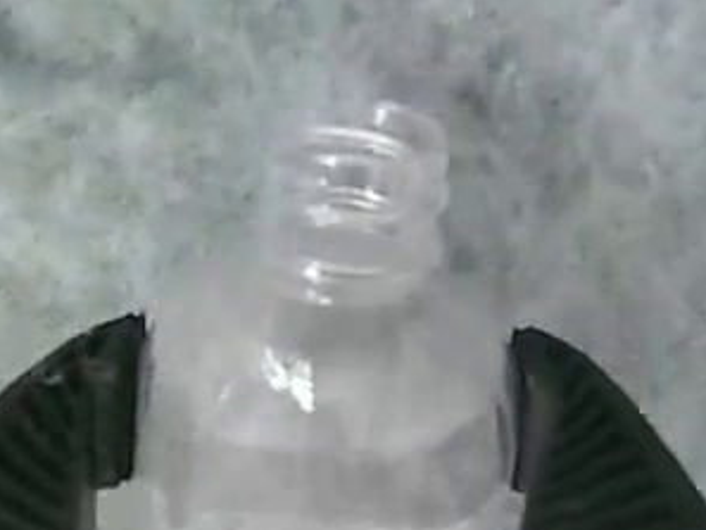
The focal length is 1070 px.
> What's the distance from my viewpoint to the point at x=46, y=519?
10.0 centimeters
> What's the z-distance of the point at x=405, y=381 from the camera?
13.7 centimeters
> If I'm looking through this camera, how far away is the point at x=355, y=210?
12.6 centimeters
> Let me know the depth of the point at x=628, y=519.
10.2 centimeters
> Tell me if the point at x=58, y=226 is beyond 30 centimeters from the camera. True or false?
false
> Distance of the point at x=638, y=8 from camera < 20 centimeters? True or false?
true
